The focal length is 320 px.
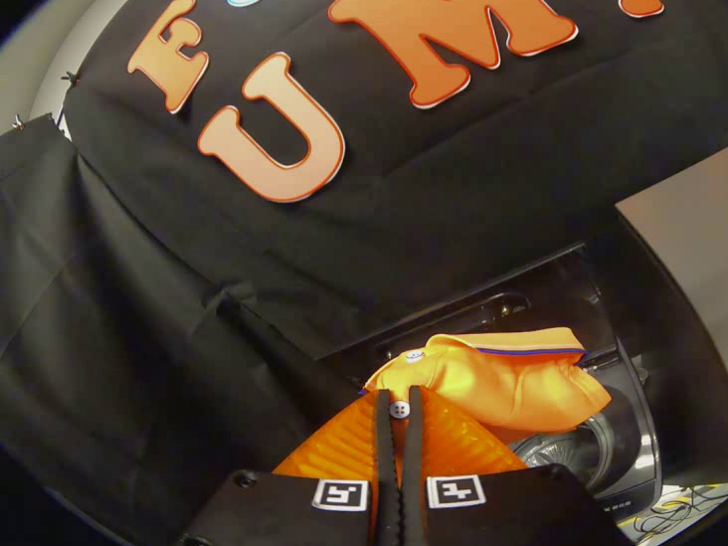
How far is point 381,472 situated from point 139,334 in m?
0.88

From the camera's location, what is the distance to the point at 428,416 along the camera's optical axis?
11.2cm

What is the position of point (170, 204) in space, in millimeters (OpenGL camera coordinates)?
(-547, 204, -754)

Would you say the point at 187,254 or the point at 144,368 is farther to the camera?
the point at 187,254

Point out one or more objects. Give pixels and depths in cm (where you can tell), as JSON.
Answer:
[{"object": "orange shirt", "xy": [508, 380]}, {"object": "washing machine", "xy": [598, 455]}, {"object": "booth wall", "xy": [131, 318], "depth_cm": 70.0}]

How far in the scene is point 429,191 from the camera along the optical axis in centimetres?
62.7

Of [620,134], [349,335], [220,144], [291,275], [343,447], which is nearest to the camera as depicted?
[343,447]

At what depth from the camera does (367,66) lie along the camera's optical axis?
46.1 cm

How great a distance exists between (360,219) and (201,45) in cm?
62.6

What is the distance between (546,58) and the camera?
37.9 cm

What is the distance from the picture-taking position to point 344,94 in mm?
509

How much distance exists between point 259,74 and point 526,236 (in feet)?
2.33

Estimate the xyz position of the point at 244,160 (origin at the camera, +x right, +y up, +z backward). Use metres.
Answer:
(-0.275, 0.280, -0.640)

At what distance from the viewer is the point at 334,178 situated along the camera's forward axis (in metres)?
0.64

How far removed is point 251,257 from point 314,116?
18.03 inches

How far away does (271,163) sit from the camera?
2.086ft

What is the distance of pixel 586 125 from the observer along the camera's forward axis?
0.45m

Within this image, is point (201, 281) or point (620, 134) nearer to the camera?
point (620, 134)
